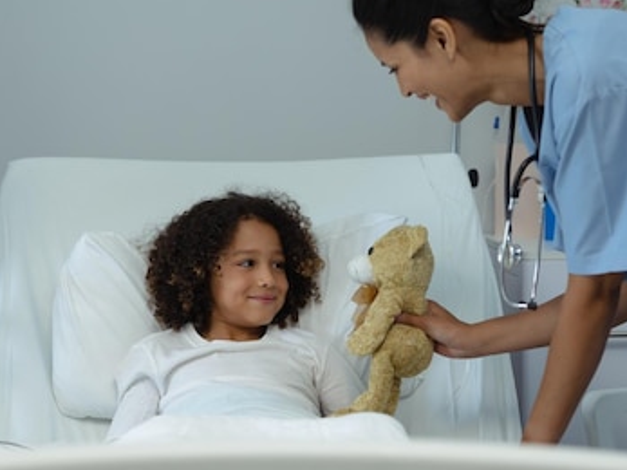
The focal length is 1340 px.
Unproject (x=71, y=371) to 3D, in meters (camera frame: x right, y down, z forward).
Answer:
(-0.44, 0.25, 2.42)

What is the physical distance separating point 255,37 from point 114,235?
92cm

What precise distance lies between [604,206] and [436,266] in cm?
97

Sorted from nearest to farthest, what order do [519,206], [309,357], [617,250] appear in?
[617,250]
[309,357]
[519,206]

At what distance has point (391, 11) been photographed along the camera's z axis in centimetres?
181

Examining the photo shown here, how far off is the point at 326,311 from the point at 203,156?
924 mm

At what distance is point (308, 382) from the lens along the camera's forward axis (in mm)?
2371

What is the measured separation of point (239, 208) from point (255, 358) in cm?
32

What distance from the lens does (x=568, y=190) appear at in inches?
68.9

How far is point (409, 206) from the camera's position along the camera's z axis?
2.77 meters

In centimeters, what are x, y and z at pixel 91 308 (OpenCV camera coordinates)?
(-41, 14, 247)

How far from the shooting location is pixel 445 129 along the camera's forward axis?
11.3 feet

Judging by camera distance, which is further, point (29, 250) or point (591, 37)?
point (29, 250)

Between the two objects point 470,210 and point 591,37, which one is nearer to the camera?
point 591,37

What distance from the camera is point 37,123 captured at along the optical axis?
3.23 meters

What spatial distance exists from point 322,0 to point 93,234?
1.07 meters

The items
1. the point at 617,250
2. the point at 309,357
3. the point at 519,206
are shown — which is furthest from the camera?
the point at 519,206

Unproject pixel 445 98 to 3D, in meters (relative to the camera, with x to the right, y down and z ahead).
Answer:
(0.18, -0.19, 1.86)

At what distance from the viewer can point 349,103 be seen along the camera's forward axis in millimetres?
3394

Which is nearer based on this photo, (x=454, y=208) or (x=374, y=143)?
(x=454, y=208)

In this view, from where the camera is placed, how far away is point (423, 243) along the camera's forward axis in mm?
2288

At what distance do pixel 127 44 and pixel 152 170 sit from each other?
0.60m

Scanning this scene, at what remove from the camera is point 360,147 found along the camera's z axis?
3419mm
